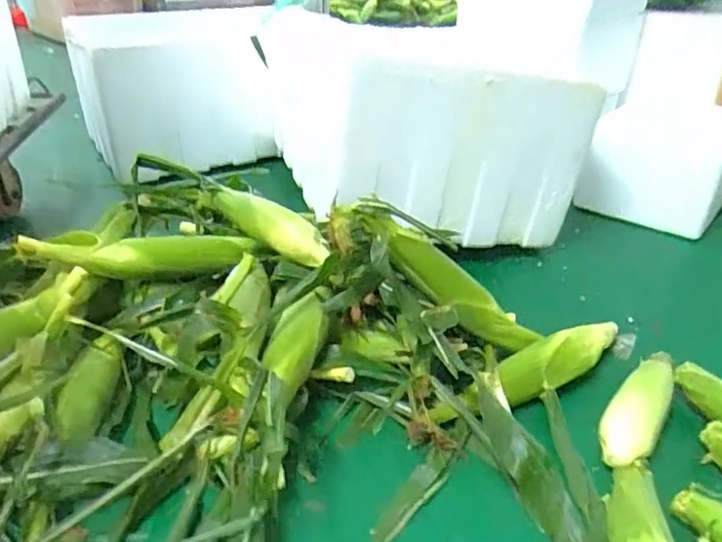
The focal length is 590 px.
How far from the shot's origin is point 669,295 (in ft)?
3.540

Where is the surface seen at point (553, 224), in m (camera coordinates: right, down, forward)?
(0.353, -0.085, 1.074)

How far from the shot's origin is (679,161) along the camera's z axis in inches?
57.45

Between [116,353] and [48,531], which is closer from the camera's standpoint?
[48,531]

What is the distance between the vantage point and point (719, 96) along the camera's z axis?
1360 millimetres

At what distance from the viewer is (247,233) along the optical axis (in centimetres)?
85.4

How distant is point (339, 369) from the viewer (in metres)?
0.704

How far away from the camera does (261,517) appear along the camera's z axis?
1.682 feet

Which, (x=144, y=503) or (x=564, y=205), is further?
(x=564, y=205)

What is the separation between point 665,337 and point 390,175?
0.741 m

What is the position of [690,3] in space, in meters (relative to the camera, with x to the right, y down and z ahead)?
(0.717, -0.583, 1.279)

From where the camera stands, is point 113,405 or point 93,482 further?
point 113,405

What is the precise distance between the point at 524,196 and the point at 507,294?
190 millimetres

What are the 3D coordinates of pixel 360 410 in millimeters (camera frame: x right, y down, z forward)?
(-1, 171, 717)

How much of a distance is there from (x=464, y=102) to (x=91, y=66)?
0.801 m

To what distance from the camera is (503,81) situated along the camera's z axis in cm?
88.8

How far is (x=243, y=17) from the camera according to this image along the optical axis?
1.159 m

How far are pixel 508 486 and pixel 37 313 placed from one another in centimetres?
56.2

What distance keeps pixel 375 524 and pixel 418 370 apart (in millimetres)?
180

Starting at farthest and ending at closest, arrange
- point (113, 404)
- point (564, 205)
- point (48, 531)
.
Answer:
point (564, 205) → point (113, 404) → point (48, 531)

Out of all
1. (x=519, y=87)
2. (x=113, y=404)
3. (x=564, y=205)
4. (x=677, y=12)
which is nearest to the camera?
(x=113, y=404)

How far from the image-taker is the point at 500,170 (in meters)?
0.986

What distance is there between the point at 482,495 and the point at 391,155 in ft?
3.109
